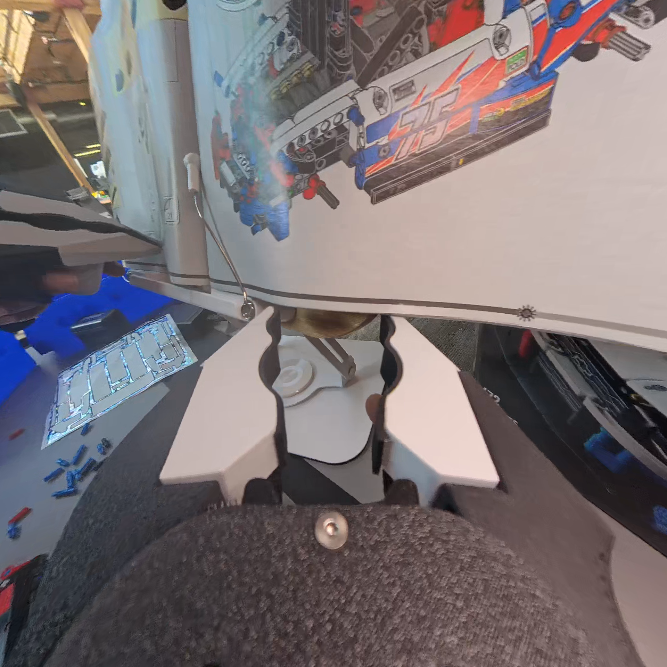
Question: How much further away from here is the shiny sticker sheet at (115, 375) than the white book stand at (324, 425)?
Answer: 142 mm.

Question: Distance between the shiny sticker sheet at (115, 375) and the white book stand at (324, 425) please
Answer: 350 mm.

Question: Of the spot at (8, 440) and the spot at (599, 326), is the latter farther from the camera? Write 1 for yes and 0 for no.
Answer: 0

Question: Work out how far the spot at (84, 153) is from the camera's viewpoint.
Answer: 4902 mm.

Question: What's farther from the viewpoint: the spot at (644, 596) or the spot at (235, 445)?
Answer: The spot at (644, 596).

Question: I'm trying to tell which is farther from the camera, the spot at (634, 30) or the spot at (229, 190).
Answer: The spot at (229, 190).

